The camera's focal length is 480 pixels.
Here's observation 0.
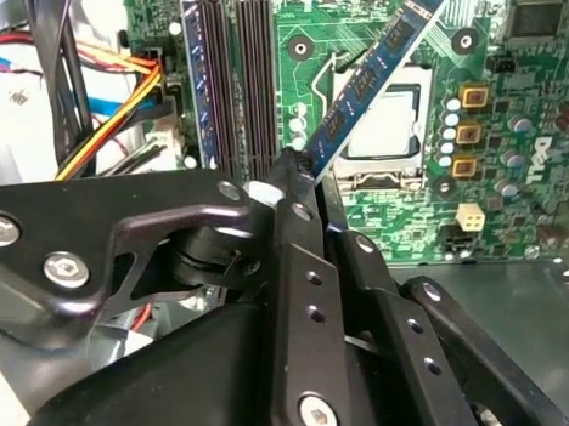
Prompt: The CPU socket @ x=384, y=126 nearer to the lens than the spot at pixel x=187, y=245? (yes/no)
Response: No.

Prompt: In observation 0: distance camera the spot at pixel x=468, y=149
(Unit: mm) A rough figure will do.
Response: 249mm.

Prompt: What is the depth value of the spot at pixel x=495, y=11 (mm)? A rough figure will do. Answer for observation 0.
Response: 216mm.

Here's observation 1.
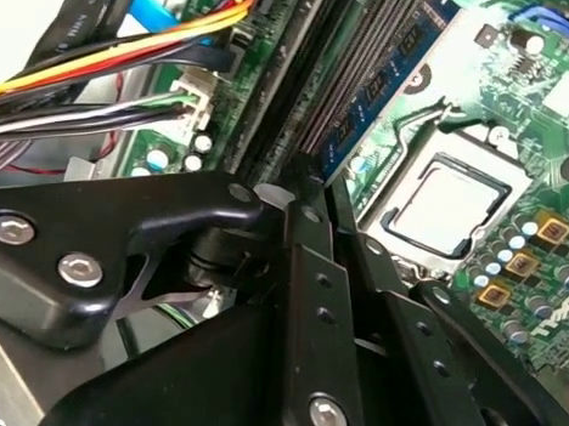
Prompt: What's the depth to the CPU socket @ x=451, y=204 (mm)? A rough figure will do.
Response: 188mm.

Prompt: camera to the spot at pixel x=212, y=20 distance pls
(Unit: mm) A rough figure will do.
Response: 124mm.

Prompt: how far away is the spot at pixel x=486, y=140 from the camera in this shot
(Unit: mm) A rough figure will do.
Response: 178mm.

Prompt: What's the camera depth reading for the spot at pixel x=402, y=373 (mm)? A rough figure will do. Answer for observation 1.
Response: 85mm.

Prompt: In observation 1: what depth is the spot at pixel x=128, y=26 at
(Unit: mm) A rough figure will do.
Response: 125mm.

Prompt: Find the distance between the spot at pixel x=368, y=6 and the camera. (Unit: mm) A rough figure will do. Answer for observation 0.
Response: 215mm.

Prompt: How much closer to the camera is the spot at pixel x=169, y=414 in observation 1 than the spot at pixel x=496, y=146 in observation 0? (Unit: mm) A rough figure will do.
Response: 184mm.

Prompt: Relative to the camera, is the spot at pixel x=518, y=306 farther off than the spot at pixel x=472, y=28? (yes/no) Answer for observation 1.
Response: Yes.

